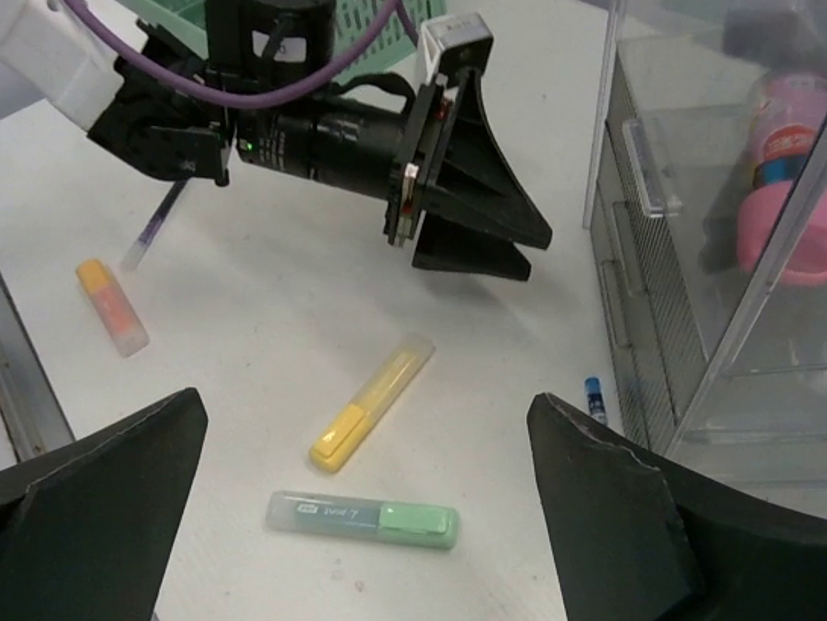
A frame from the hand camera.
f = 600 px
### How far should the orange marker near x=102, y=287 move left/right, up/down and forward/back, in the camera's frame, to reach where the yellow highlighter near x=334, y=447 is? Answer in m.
0.21 right, 0.12 down, 0.13 back

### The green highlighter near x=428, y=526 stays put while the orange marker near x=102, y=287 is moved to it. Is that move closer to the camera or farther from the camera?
closer

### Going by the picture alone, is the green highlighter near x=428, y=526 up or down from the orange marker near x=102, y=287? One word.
down

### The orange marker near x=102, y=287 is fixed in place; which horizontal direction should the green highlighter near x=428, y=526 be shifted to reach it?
left

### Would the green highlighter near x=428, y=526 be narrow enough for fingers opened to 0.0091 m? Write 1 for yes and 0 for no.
0

